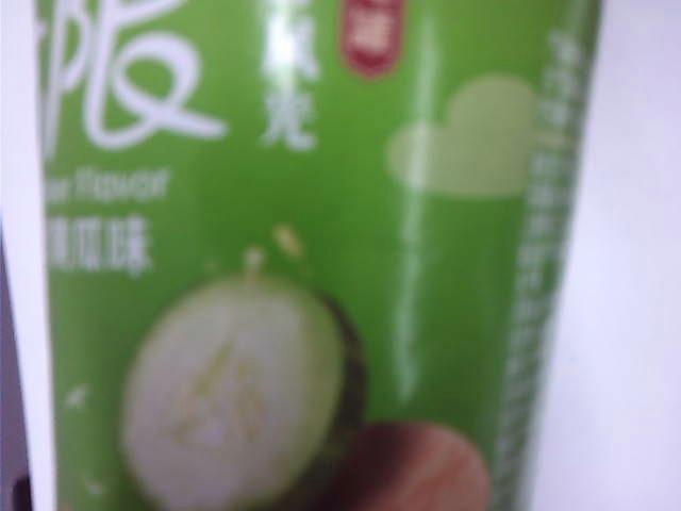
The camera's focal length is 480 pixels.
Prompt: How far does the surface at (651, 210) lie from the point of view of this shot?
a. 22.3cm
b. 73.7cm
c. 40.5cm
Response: a. 22.3cm

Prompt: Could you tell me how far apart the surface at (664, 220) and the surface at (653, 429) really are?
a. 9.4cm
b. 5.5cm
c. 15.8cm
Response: a. 9.4cm

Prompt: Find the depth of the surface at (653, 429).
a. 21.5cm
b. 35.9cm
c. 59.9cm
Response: a. 21.5cm

